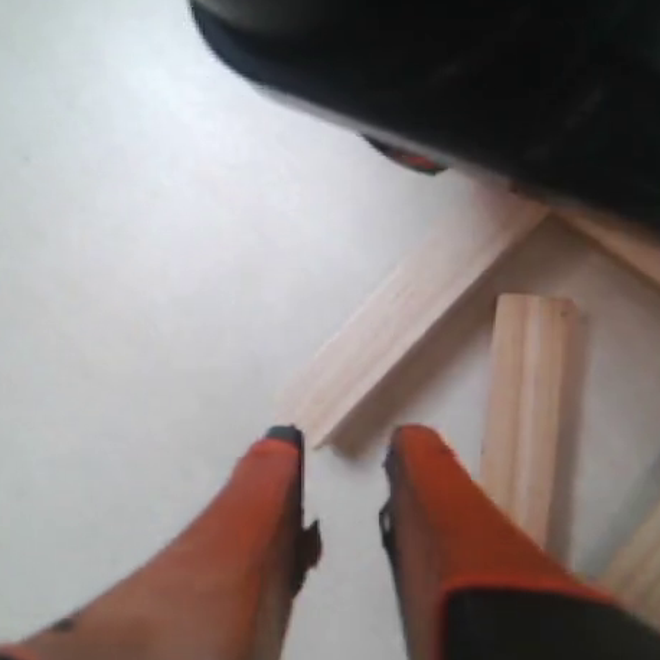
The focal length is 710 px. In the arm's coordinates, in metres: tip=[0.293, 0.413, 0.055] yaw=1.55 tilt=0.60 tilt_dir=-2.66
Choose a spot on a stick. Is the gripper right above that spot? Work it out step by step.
Stick: at (533, 329)
Where the gripper would land: (426, 452)
Gap right in the image ≈ 0.027 m
Gap up in the image ≈ 0.032 m
Image right, in the arm's axes = (cos(yaw), sin(yaw)) = (cos(1.55), sin(1.55)) = (0.021, 1.000)
Image up, in the arm's axes = (-sin(yaw), cos(yaw)) = (-1.000, 0.021)
Move = gap right × image right + gap up × image up = 0.027 × (0.021, 1.000) + 0.032 × (-1.000, 0.021) = (-0.031, 0.028) m
Goal = tip + move = (0.293, 0.413) + (-0.031, 0.028) = (0.262, 0.441) m
Length of the move = √((-0.031)² + 0.028²) = 0.042 m
Lined up (within 0.02 m)? 0.042 ≥ 0.02, so no
